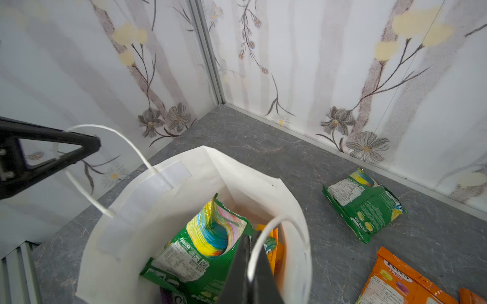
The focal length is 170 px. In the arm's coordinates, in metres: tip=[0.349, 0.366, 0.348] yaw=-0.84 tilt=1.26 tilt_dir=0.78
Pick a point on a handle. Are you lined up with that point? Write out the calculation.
Handle: at (105, 211)
Going straight down, the gripper lands at: (248, 244)
Error right in the picture ≈ -0.169 m
Error up in the picture ≈ 0.059 m
Picture right, in the arm's axes = (cos(yaw), sin(yaw)) = (cos(-0.84), sin(-0.84)) = (0.667, -0.745)
Picture up, in the arm's axes = (-sin(yaw), cos(yaw)) = (0.745, 0.667)
Move = error right · picture right + error up · picture up = -0.169 · (0.667, -0.745) + 0.059 · (0.745, 0.667) = (-0.069, 0.165) m
New position = tip + move = (0.349, 0.366) + (-0.069, 0.165) = (0.280, 0.531) m
Distance to move = √((-0.069)² + 0.165²) = 0.179 m
Lined up (within 0.02 m)? 0.179 ≥ 0.02, so no
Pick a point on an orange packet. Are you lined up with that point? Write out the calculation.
Orange packet: at (396, 284)
Going straight down, the gripper lands at: (248, 244)
Error right in the picture ≈ 0.219 m
Error up in the picture ≈ 0.021 m, ignoring height (the point only appears below the landing spot because of the viewpoint)
Picture right, in the arm's axes = (cos(yaw), sin(yaw)) = (cos(-0.84), sin(-0.84)) = (0.667, -0.745)
Picture up, in the arm's axes = (-sin(yaw), cos(yaw)) = (0.745, 0.667)
Move = error right · picture right + error up · picture up = 0.219 · (0.667, -0.745) + 0.021 · (0.745, 0.667) = (0.162, -0.149) m
New position = tip + move = (0.349, 0.366) + (0.162, -0.149) = (0.511, 0.217) m
Distance to move = √(0.162² + (-0.149)²) = 0.220 m
Lined up (within 0.02 m)? 0.220 ≥ 0.02, so no
